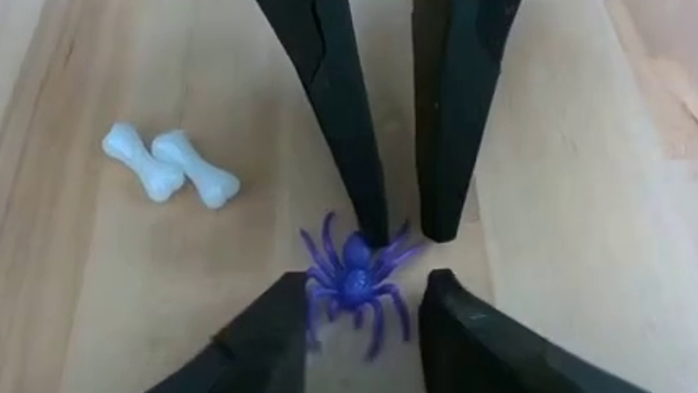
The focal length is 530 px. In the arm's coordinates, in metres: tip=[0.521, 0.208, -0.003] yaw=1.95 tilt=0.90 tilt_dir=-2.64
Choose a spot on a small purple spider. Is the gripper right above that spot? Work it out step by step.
Small purple spider: pixel (356, 273)
Going straight down, the gripper lands at: (373, 306)
Error right in the image: about -0.004 m
Error up in the image: about 0.005 m
Image right, in the arm's axes = (cos(yaw), sin(yaw)) = (cos(1.95), sin(1.95)) = (-0.370, 0.929)
Image up, in the arm's axes = (-sin(yaw), cos(yaw)) = (-0.929, -0.370)
Move = error right * image right + error up * image up = -0.004 * (-0.370, 0.929) + 0.005 * (-0.929, -0.370) = (-0.003, -0.006) m
Goal = tip + move = (0.521, 0.208) + (-0.003, -0.006) = (0.518, 0.202) m
Distance to move = sqrt((-0.003)^2 + (-0.006)^2) = 0.007 m
Lined up (within 0.02 m)? 0.007 < 0.02, so yes
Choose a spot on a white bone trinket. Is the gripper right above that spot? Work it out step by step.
White bone trinket: pixel (170, 172)
Going straight down, the gripper lands at: (373, 306)
Error right in the image: about -0.043 m
Error up in the image: about 0.029 m
Image right, in the arm's axes = (cos(yaw), sin(yaw)) = (cos(1.95), sin(1.95)) = (-0.370, 0.929)
Image up, in the arm's axes = (-sin(yaw), cos(yaw)) = (-0.929, -0.370)
Move = error right * image right + error up * image up = -0.043 * (-0.370, 0.929) + 0.029 * (-0.929, -0.370) = (-0.011, -0.051) m
Goal = tip + move = (0.521, 0.208) + (-0.011, -0.051) = (0.510, 0.157) m
Distance to move = sqrt((-0.011)^2 + (-0.051)^2) = 0.052 m
Lined up (within 0.02 m)? 0.052 >= 0.02, so no
